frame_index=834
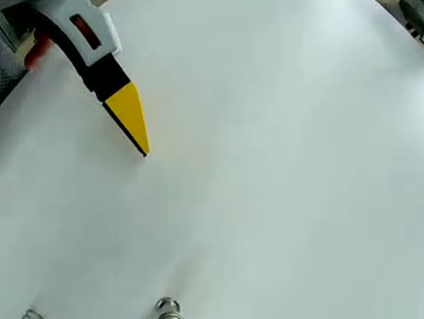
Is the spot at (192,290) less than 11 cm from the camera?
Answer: Nope
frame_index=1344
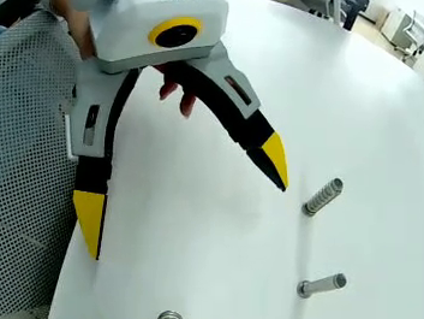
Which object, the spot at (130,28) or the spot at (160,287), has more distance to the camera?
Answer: The spot at (160,287)
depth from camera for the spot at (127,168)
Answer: 24.7 cm
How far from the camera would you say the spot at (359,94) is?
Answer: 42.4 cm
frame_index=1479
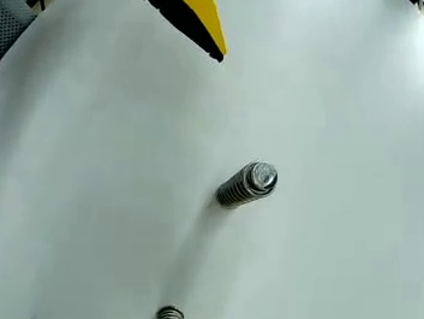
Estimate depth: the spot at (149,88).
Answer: 17.3 cm
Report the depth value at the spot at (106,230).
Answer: 14.1 cm
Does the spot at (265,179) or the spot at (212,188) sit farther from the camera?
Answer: The spot at (212,188)
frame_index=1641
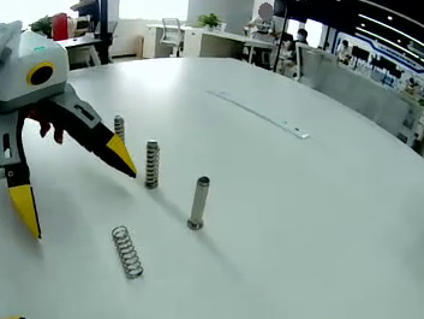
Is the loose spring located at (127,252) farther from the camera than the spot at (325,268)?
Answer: Nope
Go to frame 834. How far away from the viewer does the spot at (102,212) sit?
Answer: 16.6 cm
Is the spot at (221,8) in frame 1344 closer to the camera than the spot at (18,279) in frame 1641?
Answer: Yep
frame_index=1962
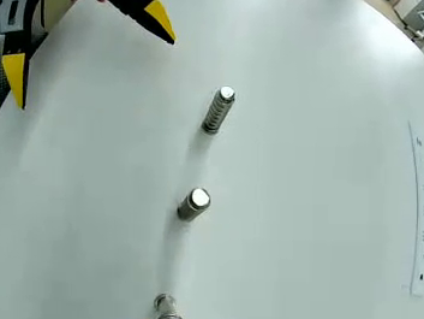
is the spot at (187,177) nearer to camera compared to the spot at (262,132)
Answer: Yep
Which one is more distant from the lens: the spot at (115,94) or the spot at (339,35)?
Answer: The spot at (339,35)
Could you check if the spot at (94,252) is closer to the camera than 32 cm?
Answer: Yep
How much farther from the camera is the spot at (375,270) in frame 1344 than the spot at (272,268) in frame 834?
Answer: 5.5 cm
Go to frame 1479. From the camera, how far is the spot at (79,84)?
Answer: 16.5 cm
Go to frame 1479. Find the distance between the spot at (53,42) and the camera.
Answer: 17.2 cm
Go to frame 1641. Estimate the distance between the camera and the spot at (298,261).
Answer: 24.6 cm
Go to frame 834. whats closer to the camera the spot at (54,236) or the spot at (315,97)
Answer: The spot at (54,236)
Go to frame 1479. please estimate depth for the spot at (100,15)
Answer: 18.8 cm
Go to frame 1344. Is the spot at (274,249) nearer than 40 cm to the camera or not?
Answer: Yep
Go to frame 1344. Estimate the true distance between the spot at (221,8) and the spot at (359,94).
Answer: 42.2 cm
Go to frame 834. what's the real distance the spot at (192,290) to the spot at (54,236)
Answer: 10.9 cm
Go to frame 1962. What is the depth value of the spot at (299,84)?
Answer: 30.8 cm
